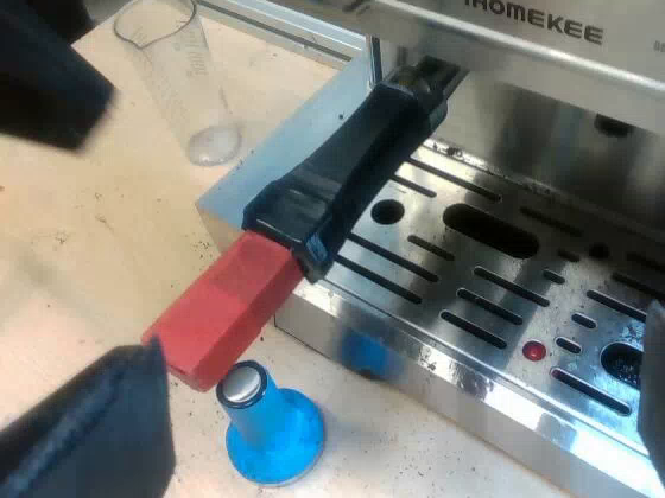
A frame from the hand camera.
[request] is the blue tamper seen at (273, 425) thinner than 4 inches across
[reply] yes
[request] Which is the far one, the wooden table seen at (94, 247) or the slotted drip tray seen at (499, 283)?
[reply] the wooden table
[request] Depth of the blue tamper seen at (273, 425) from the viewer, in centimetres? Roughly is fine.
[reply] approx. 35 centimetres
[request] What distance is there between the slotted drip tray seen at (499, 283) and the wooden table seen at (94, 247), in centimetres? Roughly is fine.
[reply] approx. 28 centimetres
